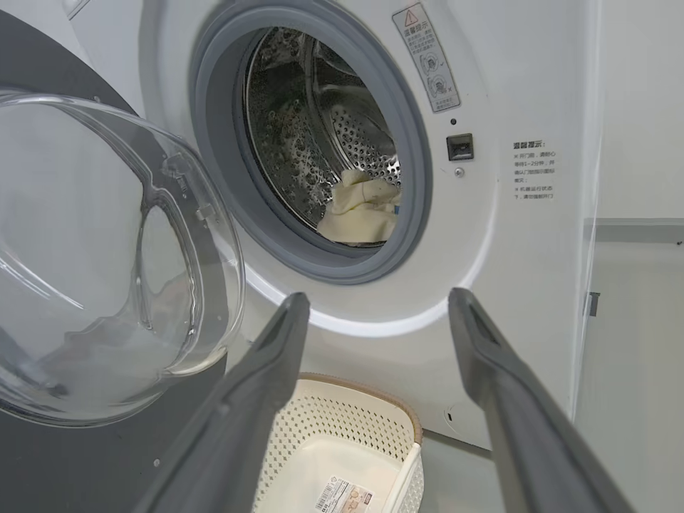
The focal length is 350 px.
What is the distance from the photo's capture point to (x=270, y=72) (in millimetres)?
505

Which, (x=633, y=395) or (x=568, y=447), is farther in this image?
(x=633, y=395)

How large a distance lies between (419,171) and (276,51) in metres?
0.30

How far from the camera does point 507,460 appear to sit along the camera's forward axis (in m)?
0.06

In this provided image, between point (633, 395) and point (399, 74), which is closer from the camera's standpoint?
point (399, 74)

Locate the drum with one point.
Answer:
(324, 143)

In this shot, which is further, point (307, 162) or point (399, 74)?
point (307, 162)

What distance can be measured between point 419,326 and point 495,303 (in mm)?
111

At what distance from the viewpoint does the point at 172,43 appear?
415mm

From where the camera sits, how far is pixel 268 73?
19.87 inches

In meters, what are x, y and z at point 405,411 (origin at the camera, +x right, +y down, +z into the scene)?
(0.087, 0.213, 0.478)

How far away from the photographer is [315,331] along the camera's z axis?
1.850 ft

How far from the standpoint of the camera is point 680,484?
0.40 metres

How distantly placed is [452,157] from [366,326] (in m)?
0.28

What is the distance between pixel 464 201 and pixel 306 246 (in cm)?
26.8

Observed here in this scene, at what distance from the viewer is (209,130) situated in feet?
1.54

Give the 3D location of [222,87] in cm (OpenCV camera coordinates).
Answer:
(-14.6, -20.8, 44.6)

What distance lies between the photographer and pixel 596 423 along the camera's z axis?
0.50 metres
